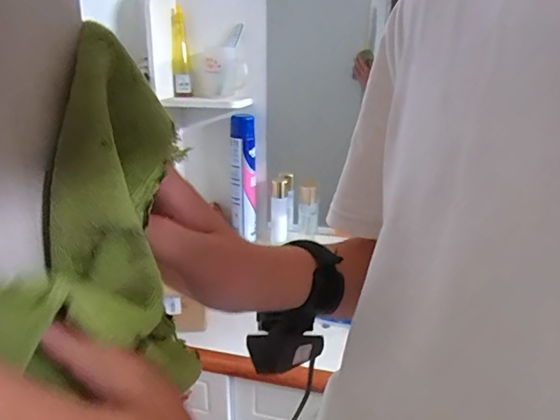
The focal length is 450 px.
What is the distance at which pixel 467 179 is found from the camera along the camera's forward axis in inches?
8.46

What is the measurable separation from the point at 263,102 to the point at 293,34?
249 millimetres

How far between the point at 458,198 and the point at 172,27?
94.6 centimetres

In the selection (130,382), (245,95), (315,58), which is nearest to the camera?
(130,382)

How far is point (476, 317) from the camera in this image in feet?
0.669

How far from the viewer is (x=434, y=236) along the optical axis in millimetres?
232

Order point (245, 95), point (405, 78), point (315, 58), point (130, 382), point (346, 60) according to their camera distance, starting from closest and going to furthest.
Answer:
point (130, 382)
point (405, 78)
point (245, 95)
point (315, 58)
point (346, 60)

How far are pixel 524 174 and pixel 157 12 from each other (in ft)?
3.156

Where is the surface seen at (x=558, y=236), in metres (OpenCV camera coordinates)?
(0.106, 0.010, 0.173)

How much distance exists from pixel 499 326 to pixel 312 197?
0.906 meters

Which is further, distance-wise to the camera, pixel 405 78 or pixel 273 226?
pixel 273 226

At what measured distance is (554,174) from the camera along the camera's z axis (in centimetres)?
17.7

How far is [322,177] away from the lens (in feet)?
5.510

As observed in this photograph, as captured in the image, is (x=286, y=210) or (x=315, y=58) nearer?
(x=286, y=210)

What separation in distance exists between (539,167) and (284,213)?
95.1 cm

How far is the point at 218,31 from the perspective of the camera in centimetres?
101.3

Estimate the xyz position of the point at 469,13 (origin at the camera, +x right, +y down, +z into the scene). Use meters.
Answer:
(0.099, -0.102, 0.235)

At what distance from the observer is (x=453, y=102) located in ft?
0.765

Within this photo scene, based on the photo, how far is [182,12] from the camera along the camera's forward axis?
1.003 metres

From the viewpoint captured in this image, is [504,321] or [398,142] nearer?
[504,321]

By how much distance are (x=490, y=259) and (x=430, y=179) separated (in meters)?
0.057

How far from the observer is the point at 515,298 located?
188 millimetres

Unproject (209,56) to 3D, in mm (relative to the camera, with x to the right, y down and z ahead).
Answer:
(-161, -348, 1027)
